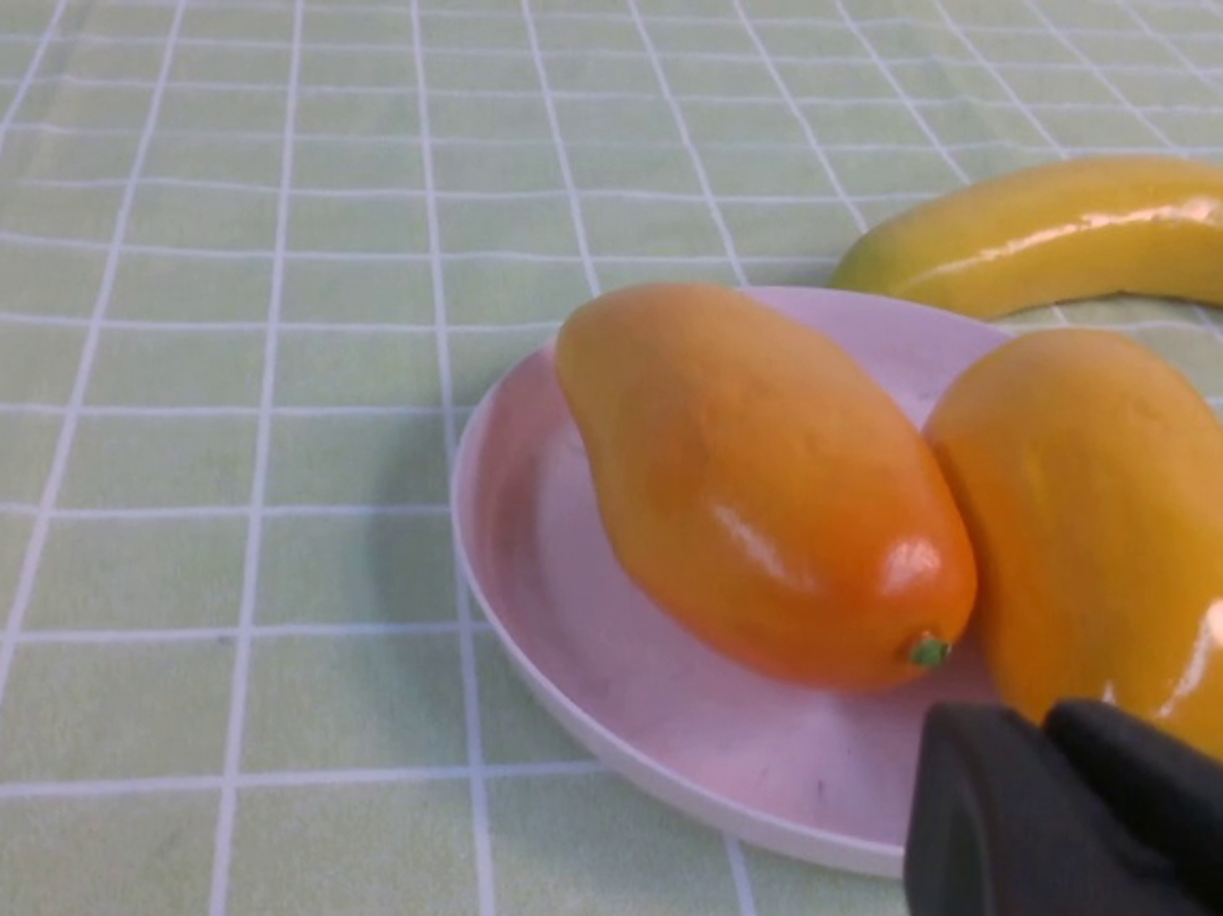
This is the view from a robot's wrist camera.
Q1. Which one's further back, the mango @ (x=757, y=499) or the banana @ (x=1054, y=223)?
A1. banana

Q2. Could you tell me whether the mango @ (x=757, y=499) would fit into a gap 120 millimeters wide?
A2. Yes.

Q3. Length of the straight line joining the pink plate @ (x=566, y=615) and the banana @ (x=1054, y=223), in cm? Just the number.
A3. 20.9

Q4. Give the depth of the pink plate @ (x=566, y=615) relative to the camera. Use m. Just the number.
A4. 0.291

